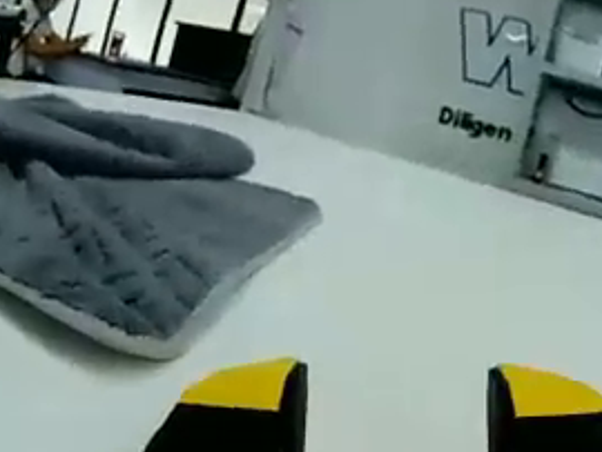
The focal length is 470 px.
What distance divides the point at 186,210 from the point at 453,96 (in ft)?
8.513

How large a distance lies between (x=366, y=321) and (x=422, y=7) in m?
2.803

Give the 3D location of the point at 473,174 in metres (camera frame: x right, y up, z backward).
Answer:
(0.998, 0.286, -2.597)

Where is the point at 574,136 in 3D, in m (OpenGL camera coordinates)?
(1.494, 0.462, -2.253)

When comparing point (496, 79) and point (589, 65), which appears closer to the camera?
point (589, 65)

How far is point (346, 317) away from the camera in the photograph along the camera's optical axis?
9.40 inches

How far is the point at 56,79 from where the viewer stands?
2.519 meters

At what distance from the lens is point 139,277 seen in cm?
20.1

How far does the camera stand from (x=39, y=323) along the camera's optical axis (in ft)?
0.528

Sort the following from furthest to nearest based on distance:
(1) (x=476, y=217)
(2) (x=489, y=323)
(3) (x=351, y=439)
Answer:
(1) (x=476, y=217), (2) (x=489, y=323), (3) (x=351, y=439)

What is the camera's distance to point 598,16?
206.9cm

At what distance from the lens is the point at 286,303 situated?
241mm

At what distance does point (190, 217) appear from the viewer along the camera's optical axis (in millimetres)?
306

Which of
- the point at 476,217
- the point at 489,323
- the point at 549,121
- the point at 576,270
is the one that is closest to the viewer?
the point at 489,323

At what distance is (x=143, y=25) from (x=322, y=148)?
14.605 feet

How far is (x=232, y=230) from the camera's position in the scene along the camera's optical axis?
0.300 meters

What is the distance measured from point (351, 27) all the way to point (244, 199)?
2.641 meters

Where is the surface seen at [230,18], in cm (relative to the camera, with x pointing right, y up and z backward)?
(-68.6, 183.2, -394.7)

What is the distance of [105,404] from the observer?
0.442 feet

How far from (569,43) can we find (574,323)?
2.100 m

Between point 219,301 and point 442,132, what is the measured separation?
104.58 inches

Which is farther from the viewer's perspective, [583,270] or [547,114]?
[547,114]
